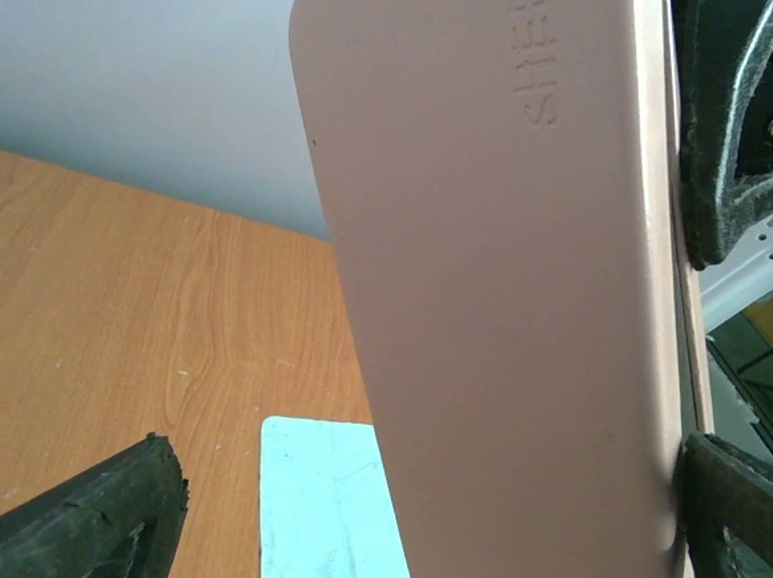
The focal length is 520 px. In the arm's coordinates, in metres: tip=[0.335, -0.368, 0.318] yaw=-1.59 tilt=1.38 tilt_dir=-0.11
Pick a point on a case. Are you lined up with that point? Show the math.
Case: pixel (506, 291)
Going straight down, the gripper lands: below the image
Gap right in the image ~ 0.001 m
Gap up in the image ~ 0.016 m
Image right, in the arm's axes = (cos(yaw), sin(yaw)) = (cos(-1.59), sin(-1.59)) = (-0.019, -1.000)
Image up, in the arm's axes = (-sin(yaw), cos(yaw)) = (1.000, -0.019)
Move = gap right * image right + gap up * image up = 0.001 * (-0.019, -1.000) + 0.016 * (1.000, -0.019) = (0.016, -0.001) m
Target = tip + move = (0.335, -0.368) + (0.016, -0.001) = (0.351, -0.369) m
Distance to move = sqrt(0.016**2 + (-0.001)**2) = 0.016 m
Lined up (within 0.02 m)? 0.016 < 0.02, so yes
